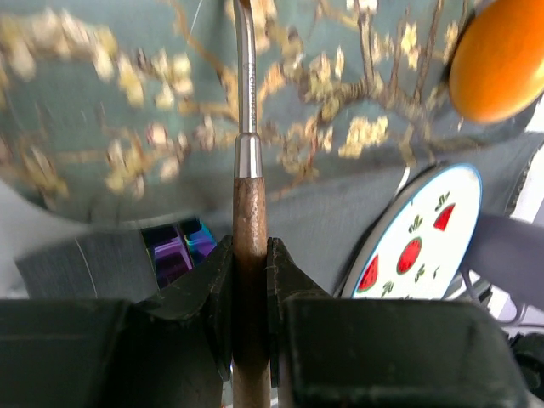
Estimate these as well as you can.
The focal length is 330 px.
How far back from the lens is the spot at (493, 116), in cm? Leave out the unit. 21.8
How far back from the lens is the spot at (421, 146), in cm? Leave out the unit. 24.7
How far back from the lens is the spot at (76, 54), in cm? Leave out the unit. 10.1
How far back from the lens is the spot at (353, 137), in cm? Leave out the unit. 19.8
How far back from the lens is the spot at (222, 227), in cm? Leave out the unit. 16.1
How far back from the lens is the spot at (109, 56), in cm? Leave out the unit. 10.6
